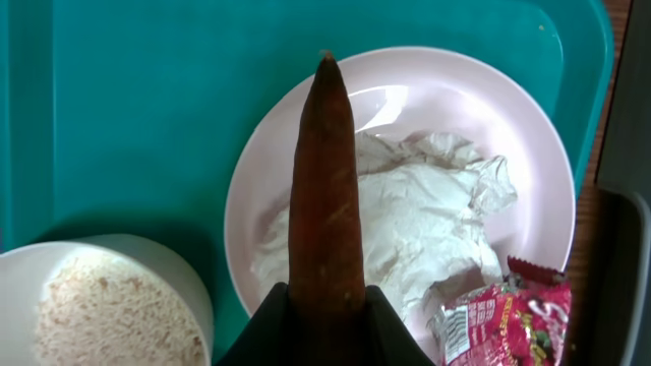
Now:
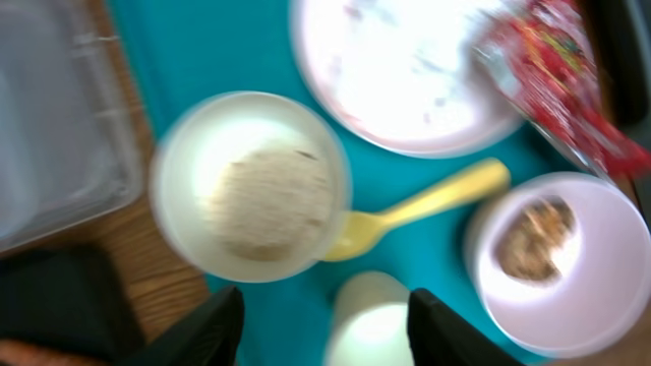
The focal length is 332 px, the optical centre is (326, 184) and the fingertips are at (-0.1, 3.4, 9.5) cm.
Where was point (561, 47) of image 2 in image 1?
[536, 339]
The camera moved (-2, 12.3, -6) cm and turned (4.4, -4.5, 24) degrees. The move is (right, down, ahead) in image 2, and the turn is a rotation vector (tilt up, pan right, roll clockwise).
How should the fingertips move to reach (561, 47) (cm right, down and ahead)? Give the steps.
Same point in image 1: (536, 339)
Lens distortion: small
Corrected for the turn = (536, 339) rotated by (-4.4, 4.5, -24) degrees = (637, 266)
Disparity in y = 266 - 47 = 219 px
Pixels from centre = 266 - 184 = 82 px
Depth = (focal length * move down - pixels from centre * move ahead) / disparity = (332 * 12.3 - 82 * (-6)) / 219 = (4083.6 - (-492)) / 219 = 4575.6 / 219 = 20.9 cm
Right of the camera: about 15.1 cm
Down from the camera: about -8.8 cm
Offset = (right, down, depth) - fingertips = (15.1, -8.8, 20.9) - (-0.1, 3.4, 9.5) = (15.2, -12.2, 11.4) cm
Between the fingers? no
